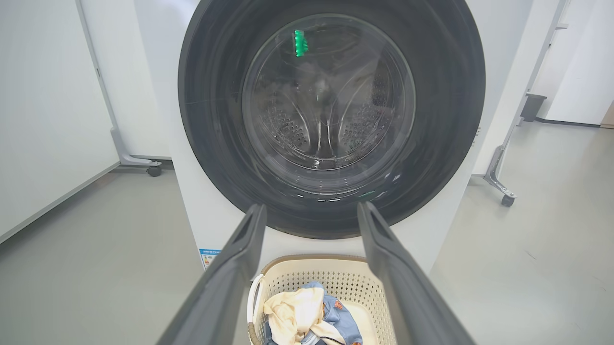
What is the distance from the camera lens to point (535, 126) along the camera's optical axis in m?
2.41

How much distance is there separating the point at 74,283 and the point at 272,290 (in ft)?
1.83

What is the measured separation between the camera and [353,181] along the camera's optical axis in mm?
482

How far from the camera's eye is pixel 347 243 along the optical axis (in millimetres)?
541

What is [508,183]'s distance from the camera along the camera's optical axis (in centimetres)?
122.6

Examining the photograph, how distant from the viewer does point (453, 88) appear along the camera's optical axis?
1.140ft

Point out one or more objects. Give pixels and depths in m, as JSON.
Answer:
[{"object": "door", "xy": [446, 96], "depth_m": 0.356}, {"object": "basket", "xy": [331, 282], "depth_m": 0.572}]

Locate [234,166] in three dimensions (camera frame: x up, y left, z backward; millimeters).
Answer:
(34, 134, -431)

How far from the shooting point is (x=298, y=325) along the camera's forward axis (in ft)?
1.39

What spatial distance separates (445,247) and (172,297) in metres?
0.84

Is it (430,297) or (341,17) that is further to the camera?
(341,17)

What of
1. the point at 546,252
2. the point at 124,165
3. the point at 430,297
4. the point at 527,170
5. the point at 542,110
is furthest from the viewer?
the point at 542,110

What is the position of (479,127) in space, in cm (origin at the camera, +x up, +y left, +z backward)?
(10.3, -30.5, -40.8)

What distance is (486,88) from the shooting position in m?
0.38

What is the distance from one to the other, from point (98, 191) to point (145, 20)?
98.2 centimetres

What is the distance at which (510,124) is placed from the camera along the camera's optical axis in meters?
1.01

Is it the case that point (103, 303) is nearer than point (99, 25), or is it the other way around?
point (103, 303)

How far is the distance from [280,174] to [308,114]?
0.13 metres
